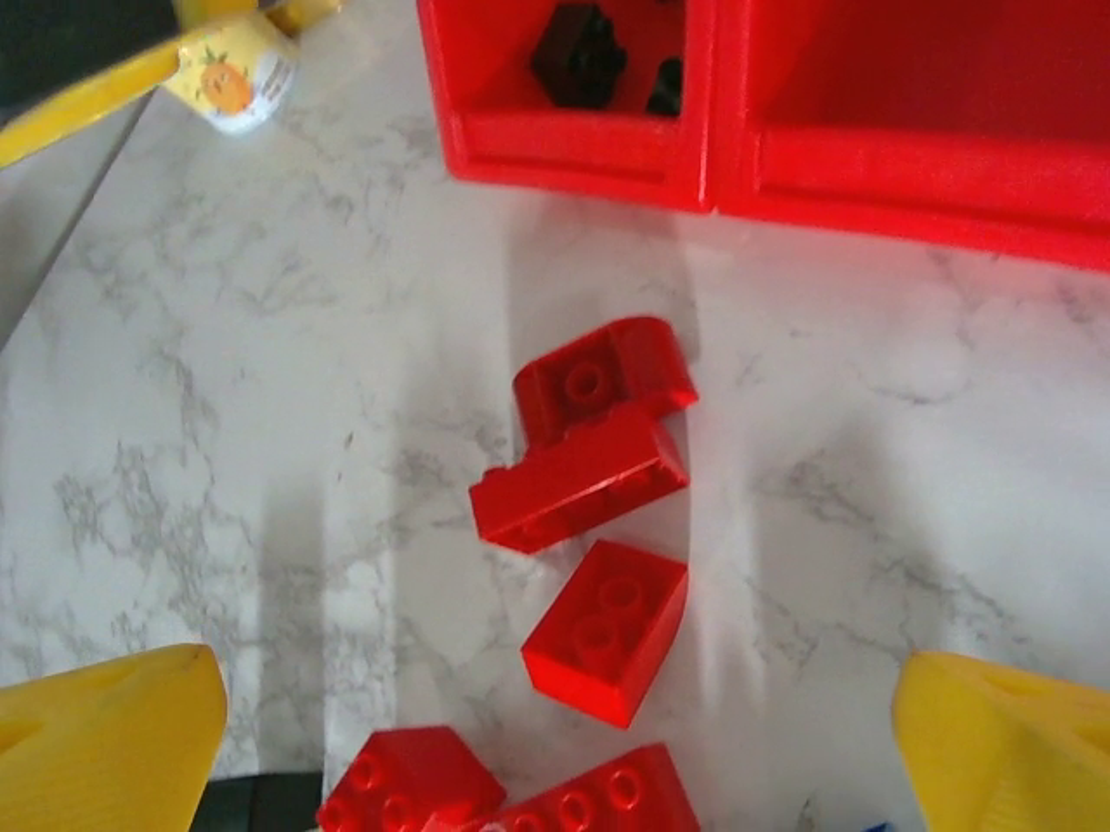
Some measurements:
For the small red plastic brick at [595, 650], the width is 36 millimeters.
The span of the small red plastic brick at [595, 650] along its longest direction is 51 millimeters.
